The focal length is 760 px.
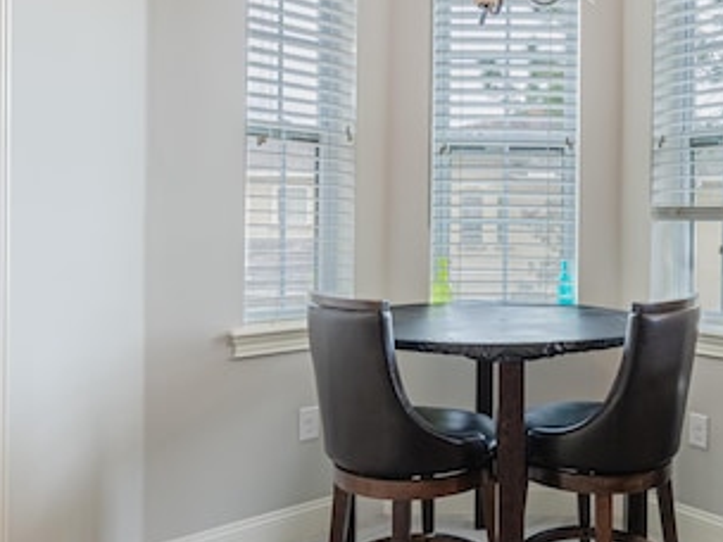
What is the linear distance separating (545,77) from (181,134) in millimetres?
1407

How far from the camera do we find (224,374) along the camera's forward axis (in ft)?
9.31

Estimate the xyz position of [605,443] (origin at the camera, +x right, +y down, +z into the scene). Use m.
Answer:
(0.66, 0.47, 1.99)

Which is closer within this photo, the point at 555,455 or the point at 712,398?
the point at 555,455

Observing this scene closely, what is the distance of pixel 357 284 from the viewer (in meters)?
3.11

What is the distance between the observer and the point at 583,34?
2.93 m

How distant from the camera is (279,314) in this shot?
2.97 meters

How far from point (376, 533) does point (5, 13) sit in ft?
7.01

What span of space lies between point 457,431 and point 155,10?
1676 millimetres

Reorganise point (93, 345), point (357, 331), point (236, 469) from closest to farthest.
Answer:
point (357, 331) < point (93, 345) < point (236, 469)

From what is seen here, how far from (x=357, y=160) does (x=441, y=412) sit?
1122 millimetres

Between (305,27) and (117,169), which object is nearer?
(117,169)

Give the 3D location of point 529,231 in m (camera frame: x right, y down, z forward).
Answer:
(0.69, -0.16, 3.05)

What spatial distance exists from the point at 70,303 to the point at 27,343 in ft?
0.64

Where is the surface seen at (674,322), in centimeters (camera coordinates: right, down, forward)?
(84, 14, 193)

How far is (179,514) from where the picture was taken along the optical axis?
280 cm

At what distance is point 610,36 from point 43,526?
2534mm

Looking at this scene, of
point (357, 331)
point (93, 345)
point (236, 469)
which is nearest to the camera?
point (357, 331)

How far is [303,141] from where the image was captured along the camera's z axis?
9.77 ft

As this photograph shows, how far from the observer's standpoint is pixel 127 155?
2.55 m

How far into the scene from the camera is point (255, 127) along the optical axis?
113 inches

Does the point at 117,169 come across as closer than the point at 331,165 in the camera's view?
Yes

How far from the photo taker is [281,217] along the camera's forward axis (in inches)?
116
